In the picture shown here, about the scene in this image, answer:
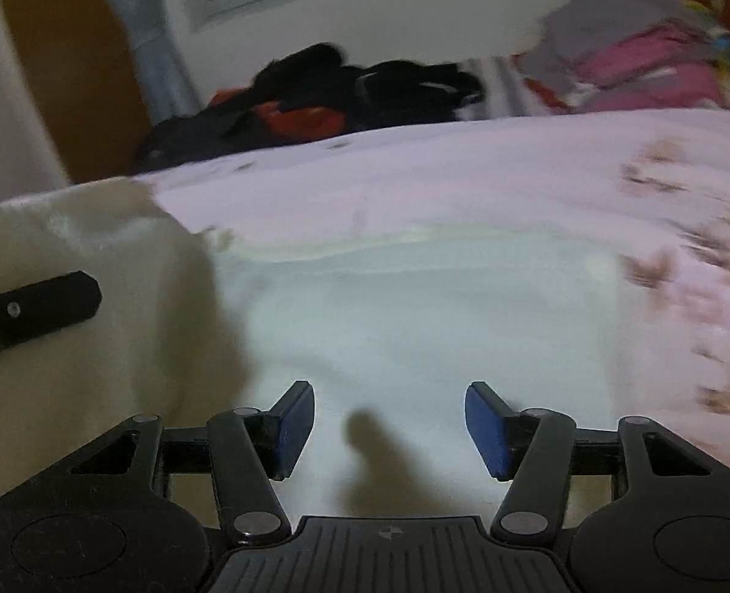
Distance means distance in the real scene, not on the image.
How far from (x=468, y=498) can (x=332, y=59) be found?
1391mm

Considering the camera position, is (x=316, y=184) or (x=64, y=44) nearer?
(x=316, y=184)

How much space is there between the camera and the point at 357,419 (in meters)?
0.191

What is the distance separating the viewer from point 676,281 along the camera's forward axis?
205 millimetres

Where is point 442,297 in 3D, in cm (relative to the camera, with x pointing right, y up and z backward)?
(4.0, -0.1, -23.4)

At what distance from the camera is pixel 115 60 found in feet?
5.207

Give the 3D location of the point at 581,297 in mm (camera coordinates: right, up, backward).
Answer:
(109, -1, -209)

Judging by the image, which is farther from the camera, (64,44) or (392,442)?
(64,44)

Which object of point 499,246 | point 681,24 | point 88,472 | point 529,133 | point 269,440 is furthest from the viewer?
point 681,24

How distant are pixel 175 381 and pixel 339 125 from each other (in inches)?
37.62

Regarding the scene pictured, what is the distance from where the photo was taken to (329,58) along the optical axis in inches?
49.96

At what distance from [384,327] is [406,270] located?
0.044 metres

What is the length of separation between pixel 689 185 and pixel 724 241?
0.065 m

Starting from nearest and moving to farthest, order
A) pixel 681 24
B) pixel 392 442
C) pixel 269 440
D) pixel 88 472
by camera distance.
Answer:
pixel 88 472 < pixel 269 440 < pixel 392 442 < pixel 681 24

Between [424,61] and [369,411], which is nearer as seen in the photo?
[369,411]

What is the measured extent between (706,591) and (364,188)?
0.333 m

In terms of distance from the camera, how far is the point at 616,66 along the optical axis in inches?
34.58

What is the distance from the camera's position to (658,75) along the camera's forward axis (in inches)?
32.28

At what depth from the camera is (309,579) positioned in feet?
0.156

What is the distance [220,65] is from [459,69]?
1.088 metres

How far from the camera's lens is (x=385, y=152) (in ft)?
1.247

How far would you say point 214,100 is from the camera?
1.410m

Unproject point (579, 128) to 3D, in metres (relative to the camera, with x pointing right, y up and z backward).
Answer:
(0.186, 0.144, -0.340)
